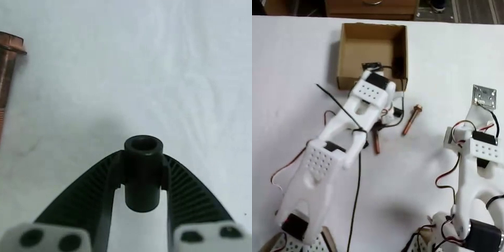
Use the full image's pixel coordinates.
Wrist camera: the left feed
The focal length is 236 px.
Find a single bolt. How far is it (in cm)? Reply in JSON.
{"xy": [1, 88], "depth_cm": 14.3}
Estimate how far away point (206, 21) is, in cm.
14.8
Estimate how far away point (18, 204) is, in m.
0.157
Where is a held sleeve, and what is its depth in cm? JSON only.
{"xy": [144, 181], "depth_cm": 12.1}
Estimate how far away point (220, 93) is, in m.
0.150
